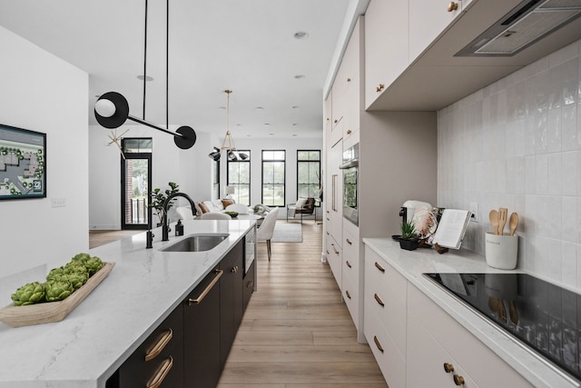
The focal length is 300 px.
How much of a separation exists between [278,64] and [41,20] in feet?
8.03

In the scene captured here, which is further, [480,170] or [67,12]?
[67,12]

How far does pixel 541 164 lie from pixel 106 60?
4.48 meters

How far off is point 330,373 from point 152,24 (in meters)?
3.38

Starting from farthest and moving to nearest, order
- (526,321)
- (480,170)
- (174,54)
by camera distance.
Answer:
1. (174,54)
2. (480,170)
3. (526,321)

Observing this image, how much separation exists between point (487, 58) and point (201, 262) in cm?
164

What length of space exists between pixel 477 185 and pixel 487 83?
1.87 ft

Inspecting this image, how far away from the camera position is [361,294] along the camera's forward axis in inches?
88.3

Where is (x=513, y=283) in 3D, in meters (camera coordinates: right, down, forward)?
(0.90, 0.36, 1.21)

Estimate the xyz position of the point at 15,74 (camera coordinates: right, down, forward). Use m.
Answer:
(-2.84, -1.24, 3.10)

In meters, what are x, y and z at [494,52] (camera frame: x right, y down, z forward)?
(0.86, -0.60, 1.26)

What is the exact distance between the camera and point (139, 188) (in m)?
8.34

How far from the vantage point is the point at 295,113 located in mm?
6688

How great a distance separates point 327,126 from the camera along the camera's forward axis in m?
4.56

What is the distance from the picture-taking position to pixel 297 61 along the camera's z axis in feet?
12.5

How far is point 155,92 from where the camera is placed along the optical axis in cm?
512

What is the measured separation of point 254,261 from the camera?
11.7 ft

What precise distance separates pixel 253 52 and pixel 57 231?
3225 millimetres

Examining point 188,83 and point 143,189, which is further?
point 143,189

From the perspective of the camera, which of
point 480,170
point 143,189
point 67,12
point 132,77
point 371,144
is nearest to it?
point 480,170

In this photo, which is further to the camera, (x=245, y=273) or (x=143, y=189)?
(x=143, y=189)

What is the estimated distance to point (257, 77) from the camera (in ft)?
14.5

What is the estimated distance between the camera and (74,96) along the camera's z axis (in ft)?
13.0
